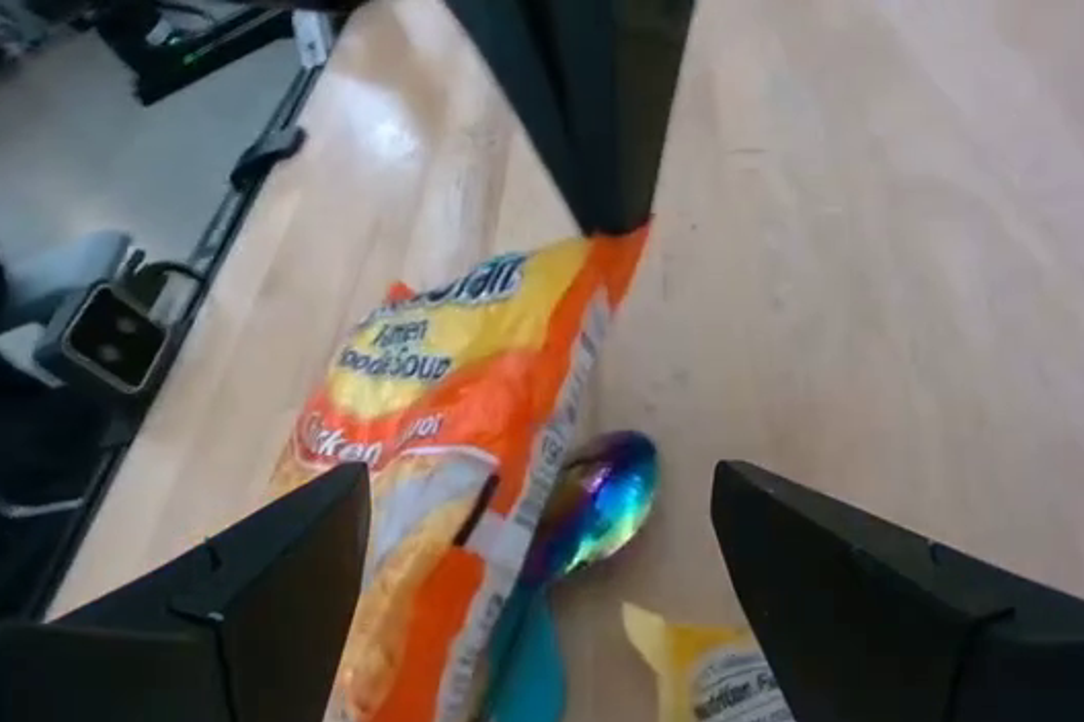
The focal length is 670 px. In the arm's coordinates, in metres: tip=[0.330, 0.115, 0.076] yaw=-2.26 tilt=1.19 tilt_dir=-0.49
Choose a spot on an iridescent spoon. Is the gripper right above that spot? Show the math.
Iridescent spoon: at (590, 511)
Where the gripper would land: (644, 620)
Error right in the picture ≈ -0.007 m
Error up in the picture ≈ 0.026 m
Picture right, in the arm's axes = (cos(yaw), sin(yaw)) = (cos(-2.26), sin(-2.26)) = (-0.636, -0.772)
Picture up, in the arm's axes = (-sin(yaw), cos(yaw)) = (0.772, -0.636)
Move = error right × picture right + error up × picture up = -0.007 × (-0.636, -0.772) + 0.026 × (0.772, -0.636) = (0.025, -0.011) m
New position = tip + move = (0.330, 0.115) + (0.025, -0.011) = (0.355, 0.104) m
Distance to move = √(0.025² + (-0.011)²) = 0.027 m
Lined up (within 0.02 m)? 0.027 ≥ 0.02, so no
